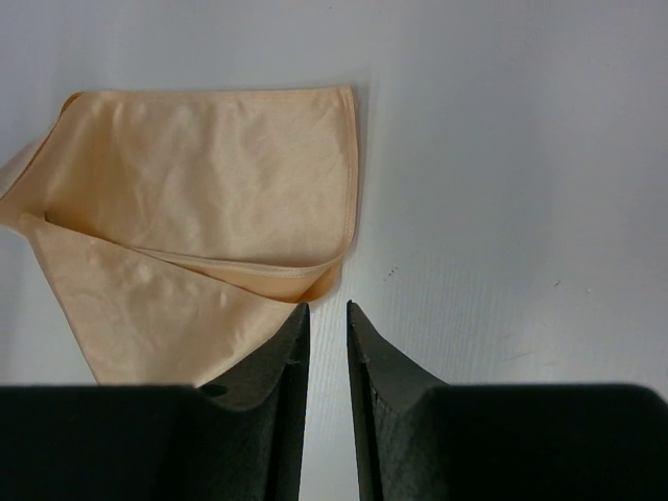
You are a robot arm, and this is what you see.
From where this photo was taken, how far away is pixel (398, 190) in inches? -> About 11.2 inches
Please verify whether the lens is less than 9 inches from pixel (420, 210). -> No
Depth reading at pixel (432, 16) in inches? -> About 10.7 inches
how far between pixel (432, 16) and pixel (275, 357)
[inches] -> About 10.6 inches
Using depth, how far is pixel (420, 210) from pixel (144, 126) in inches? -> About 9.9 inches
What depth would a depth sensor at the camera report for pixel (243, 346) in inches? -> About 12.8 inches
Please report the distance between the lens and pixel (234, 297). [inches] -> About 12.9 inches
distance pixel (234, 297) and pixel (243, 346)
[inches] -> About 1.5 inches
